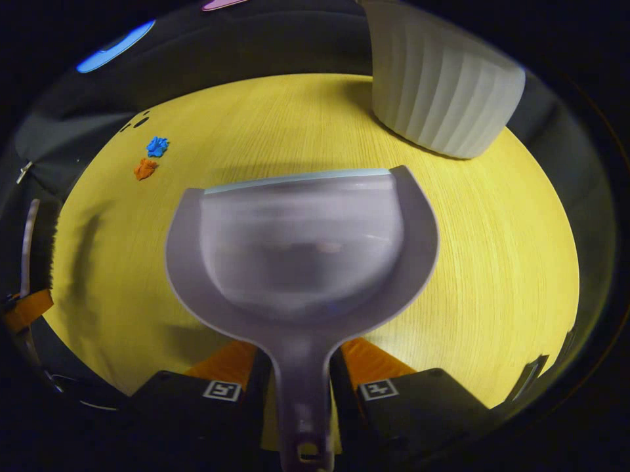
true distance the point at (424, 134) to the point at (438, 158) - 40 millimetres
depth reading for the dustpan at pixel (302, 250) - 161 millimetres
